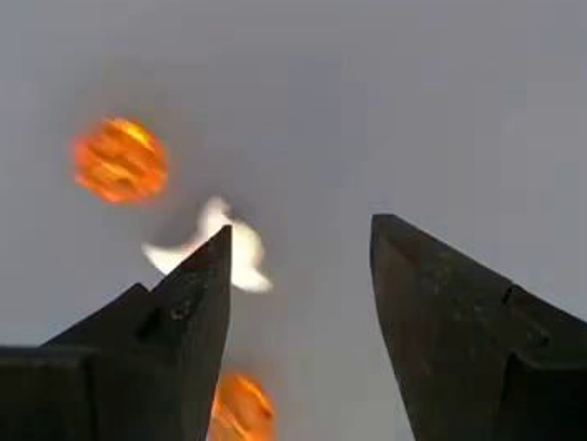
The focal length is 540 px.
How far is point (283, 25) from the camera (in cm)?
15.3
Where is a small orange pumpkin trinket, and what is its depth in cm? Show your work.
Location: (118, 155)
Edge pixels: (73, 160), (165, 160)
Size in pixels = 165 - 73 = 92 px
True size ≈ 2.5 cm
Distance from the camera = focal length · true size / size in pixels = 540 · 2.5 / 92 = 14.7 cm
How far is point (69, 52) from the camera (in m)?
0.147
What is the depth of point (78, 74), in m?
0.149
